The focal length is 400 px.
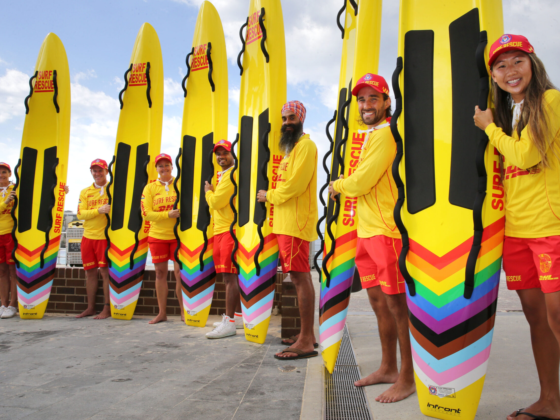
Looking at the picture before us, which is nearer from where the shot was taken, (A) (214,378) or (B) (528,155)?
(B) (528,155)

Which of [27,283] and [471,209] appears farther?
[27,283]

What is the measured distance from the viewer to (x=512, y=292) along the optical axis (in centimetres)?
571

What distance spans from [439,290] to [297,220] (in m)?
1.21

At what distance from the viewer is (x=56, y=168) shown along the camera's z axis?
177 inches

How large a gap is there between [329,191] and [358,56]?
1.07 metres

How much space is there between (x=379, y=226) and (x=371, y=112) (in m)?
0.67

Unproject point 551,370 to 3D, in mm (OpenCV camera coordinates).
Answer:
(1118, 662, 1651)

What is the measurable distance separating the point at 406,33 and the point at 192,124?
99.5 inches

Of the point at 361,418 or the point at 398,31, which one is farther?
the point at 398,31

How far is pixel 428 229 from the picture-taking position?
1.92 metres

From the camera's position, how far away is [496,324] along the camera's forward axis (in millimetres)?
3653

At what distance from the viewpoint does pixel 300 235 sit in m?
2.85

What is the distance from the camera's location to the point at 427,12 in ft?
6.84

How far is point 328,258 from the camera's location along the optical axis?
8.76 ft

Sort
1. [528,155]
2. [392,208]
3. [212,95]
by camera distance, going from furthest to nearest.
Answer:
1. [212,95]
2. [392,208]
3. [528,155]

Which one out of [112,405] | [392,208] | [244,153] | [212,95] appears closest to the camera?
[112,405]

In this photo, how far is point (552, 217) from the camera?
4.96 feet

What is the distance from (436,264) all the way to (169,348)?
199 centimetres

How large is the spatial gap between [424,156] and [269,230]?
58.4 inches

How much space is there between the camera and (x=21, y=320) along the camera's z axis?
13.3 ft

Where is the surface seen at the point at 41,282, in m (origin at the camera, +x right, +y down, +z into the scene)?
(-2.56, 0.78, 4.22)

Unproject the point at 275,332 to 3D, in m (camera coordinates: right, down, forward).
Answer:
(-0.04, 1.07, 3.48)
